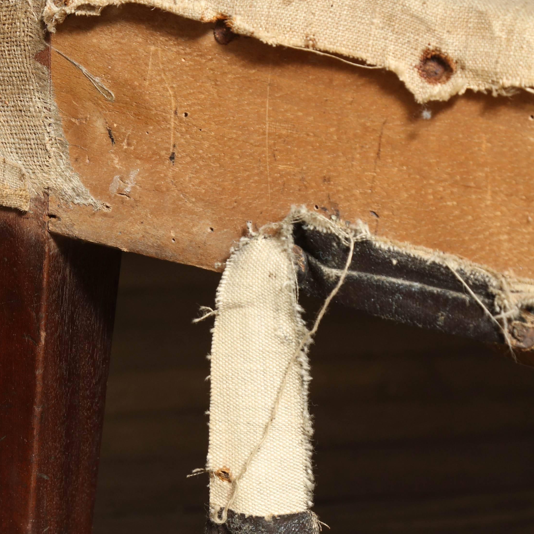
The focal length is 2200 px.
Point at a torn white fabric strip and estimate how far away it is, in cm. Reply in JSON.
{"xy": [258, 387], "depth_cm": 75.2}
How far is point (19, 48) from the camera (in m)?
0.762
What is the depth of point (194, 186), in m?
0.751
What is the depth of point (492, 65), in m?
0.684
